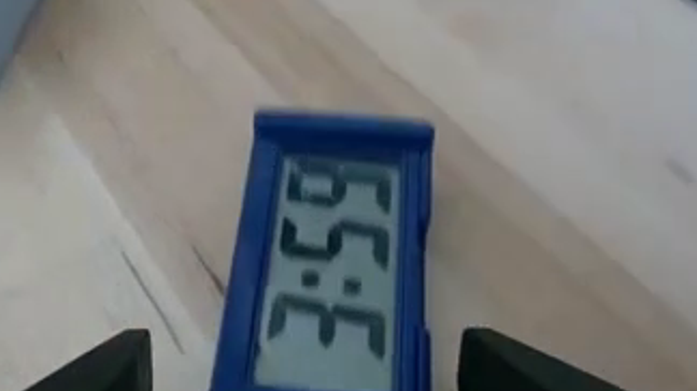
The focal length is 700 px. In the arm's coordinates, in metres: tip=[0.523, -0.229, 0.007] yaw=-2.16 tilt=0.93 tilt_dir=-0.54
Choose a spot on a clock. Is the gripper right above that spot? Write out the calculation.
Clock: pixel (330, 306)
Where the gripper would land: (311, 361)
Error right in the picture ≈ 0.003 m
Error up in the picture ≈ 0.010 m
Picture right, in the arm's axes = (cos(yaw), sin(yaw)) = (cos(-2.16), sin(-2.16)) = (-0.556, -0.831)
Picture up, in the arm's axes = (-sin(yaw), cos(yaw)) = (0.831, -0.556)
Move = error right × picture right + error up × picture up = 0.003 × (-0.556, -0.831) + 0.010 × (0.831, -0.556) = (0.007, -0.008) m
New position = tip + move = (0.523, -0.229) + (0.007, -0.008) = (0.530, -0.237) m
Distance to move = √(0.007² + (-0.008)²) = 0.011 m
Lined up (within 0.02 m)? 0.011 < 0.02, so yes
